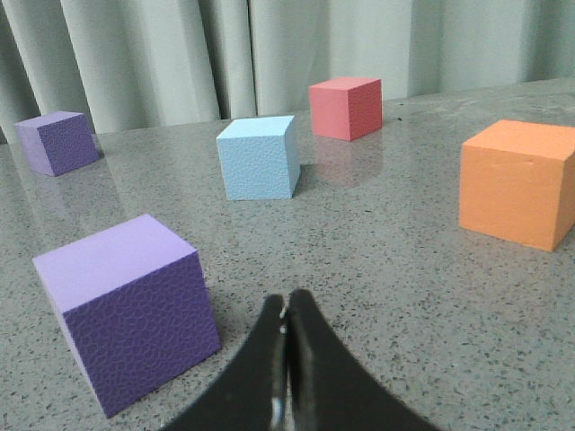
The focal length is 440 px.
Prompt: What's the 3D distance the purple cube @ (x=130, y=304) to the spot at pixel (x=536, y=114)? Report lengths in millimetres. Digits only.
Response: 508

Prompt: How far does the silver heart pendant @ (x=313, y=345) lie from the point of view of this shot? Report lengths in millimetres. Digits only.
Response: No silver heart pendant in this image.

Prompt: Please give distance of the spot at pixel (x=358, y=245) from the spot at pixel (x=562, y=39). Report lengths in millimetres. Digits only.
Response: 600

Prompt: What's the distance to the spot at pixel (x=240, y=124) from the camera position? Report lengths in millimetres. Digits only.
Response: 411

Prompt: How far is the red cube @ (x=346, y=108) from where the picture was taken? Report lengths in millimetres. Digits only.
Response: 499

Prompt: Tell me how far into the scene the orange cube @ (x=517, y=181) sits, measured from the camera. Report lengths in millimetres. Digits only.
Response: 270

